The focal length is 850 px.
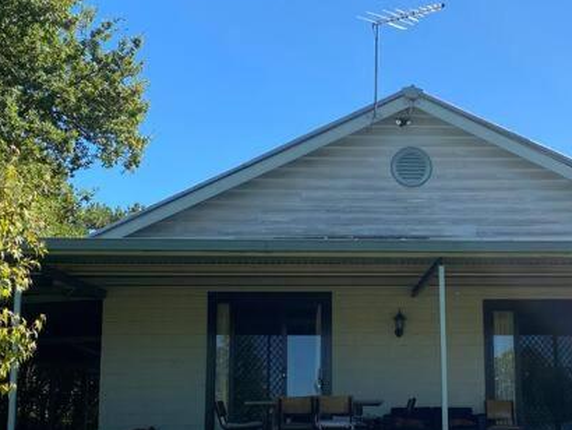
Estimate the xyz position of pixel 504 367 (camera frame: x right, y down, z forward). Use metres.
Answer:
(2.82, 1.97, 10.72)

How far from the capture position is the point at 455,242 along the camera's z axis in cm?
833

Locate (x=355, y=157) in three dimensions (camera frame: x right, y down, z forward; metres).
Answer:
(0.95, -0.77, 11.68)

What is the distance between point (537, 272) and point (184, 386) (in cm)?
465

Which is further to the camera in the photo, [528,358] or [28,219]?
[528,358]

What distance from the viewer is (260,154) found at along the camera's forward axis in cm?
1146

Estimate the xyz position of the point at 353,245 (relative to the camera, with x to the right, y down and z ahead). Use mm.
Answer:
(674, 301, 8450)

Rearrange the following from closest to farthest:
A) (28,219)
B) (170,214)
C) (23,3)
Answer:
1. (28,219)
2. (170,214)
3. (23,3)

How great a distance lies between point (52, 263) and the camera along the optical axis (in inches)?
365

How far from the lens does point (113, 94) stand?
22.6m

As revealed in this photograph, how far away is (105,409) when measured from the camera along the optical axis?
1075 centimetres

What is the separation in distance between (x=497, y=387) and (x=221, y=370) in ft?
11.6

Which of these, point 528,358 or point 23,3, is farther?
point 23,3

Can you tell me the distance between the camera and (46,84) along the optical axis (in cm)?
2153

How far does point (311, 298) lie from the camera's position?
10927 millimetres

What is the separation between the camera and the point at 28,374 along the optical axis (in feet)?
42.4

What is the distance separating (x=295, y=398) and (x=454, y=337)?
2552 millimetres

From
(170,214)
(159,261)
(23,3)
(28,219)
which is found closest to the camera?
(28,219)

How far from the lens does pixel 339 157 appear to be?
1169 centimetres

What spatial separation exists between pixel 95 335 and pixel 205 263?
3.27 meters

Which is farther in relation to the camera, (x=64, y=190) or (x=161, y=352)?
(x=64, y=190)

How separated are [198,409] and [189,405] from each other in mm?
134

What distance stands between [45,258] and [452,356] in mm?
5011
